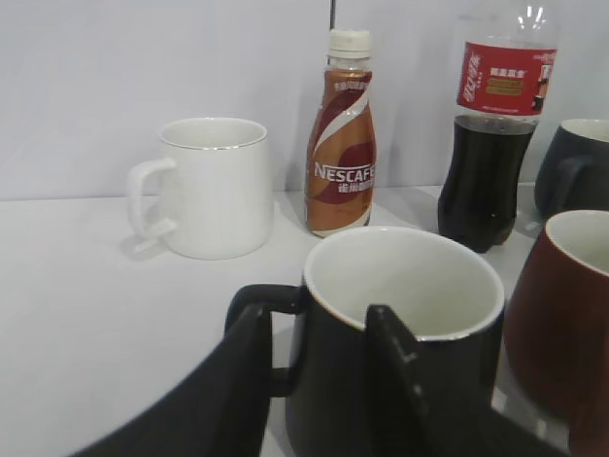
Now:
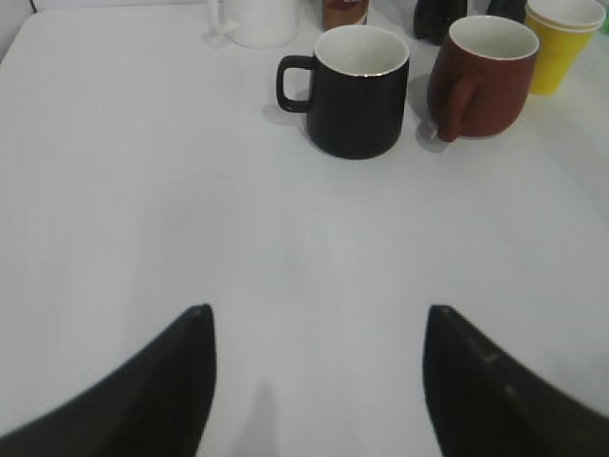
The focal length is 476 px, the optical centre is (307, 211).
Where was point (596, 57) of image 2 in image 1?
out of view
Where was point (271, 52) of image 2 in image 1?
[228, 263]
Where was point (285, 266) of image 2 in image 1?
out of view
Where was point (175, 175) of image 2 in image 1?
out of view
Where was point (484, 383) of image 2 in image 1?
on the gripper
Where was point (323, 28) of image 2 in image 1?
[308, 228]
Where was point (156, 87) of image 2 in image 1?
[11, 334]
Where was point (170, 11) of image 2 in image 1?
[86, 207]
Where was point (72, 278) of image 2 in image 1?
out of view
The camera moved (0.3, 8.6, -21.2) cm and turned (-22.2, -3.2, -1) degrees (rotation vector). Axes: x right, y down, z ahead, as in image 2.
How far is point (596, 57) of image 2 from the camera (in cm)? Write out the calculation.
In image 1: out of view, so can't triangulate
Estimated depth ≈ 55.5 cm
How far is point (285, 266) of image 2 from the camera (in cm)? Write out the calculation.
In image 1: out of view, so can't triangulate
Estimated depth ≈ 34.9 cm
